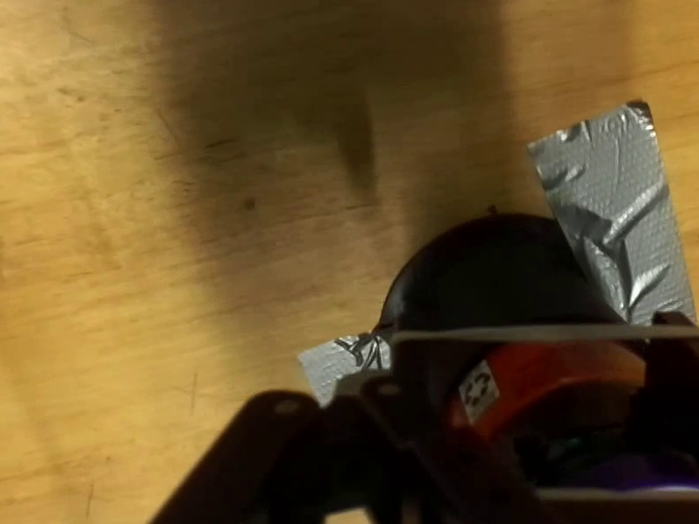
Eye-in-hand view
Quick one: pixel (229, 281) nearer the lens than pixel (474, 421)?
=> no
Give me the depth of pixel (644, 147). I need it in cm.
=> Pixel (644, 147) sits 24.5 centimetres from the camera.
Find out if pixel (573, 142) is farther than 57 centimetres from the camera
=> no
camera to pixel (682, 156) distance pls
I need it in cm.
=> From the look of it, pixel (682, 156) is 24.7 centimetres from the camera.
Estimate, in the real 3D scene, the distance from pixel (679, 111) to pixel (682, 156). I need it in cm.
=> The estimated distance from pixel (682, 156) to pixel (679, 111) is 1.8 centimetres.
